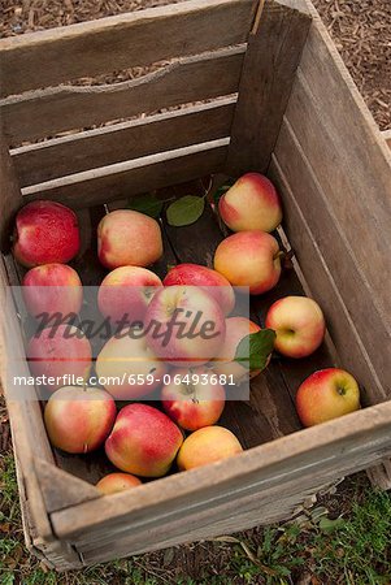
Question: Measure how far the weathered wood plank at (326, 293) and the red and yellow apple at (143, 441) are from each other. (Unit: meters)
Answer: Roughly 0.28 m.

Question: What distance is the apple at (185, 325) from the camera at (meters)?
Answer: It's 1.16 m away.

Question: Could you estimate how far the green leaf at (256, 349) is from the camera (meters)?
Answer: It's roughly 1.18 m from the lens.

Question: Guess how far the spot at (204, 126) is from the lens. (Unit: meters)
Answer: Around 1.29 m.

